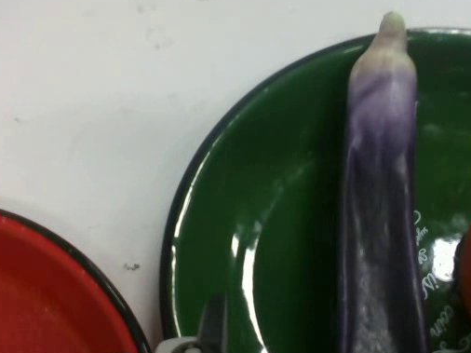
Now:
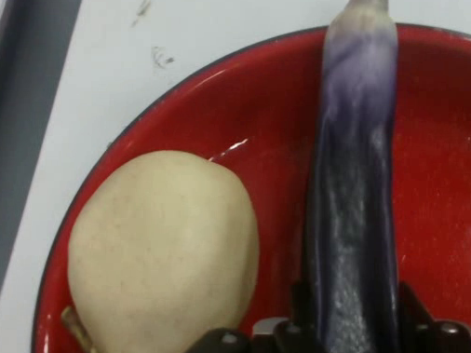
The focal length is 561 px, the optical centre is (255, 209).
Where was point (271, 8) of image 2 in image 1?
out of view
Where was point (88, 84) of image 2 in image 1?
out of view
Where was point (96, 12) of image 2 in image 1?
out of view
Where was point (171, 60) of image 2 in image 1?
out of view
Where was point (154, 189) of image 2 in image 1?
out of view
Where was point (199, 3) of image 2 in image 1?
out of view
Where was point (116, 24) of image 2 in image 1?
out of view
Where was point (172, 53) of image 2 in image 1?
out of view
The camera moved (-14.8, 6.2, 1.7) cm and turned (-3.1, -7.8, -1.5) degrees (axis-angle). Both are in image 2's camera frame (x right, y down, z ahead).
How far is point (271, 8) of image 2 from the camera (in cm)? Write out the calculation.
In image 1: out of view, so can't triangulate
Depth ≈ 27.0 cm
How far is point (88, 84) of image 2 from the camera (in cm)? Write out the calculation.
In image 1: out of view, so can't triangulate
Depth ≈ 27.4 cm
